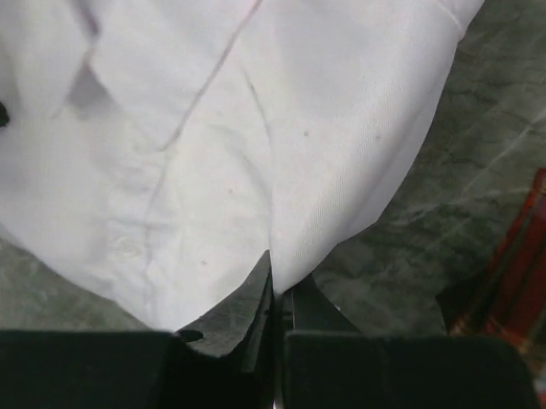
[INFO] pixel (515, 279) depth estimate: 13.1 centimeters
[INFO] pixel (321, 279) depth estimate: 20.8 centimeters
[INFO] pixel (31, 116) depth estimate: 25.1 centimeters
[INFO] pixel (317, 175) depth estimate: 12.7 centimeters
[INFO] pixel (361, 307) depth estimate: 20.0 centimeters
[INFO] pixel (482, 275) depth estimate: 16.3 centimeters
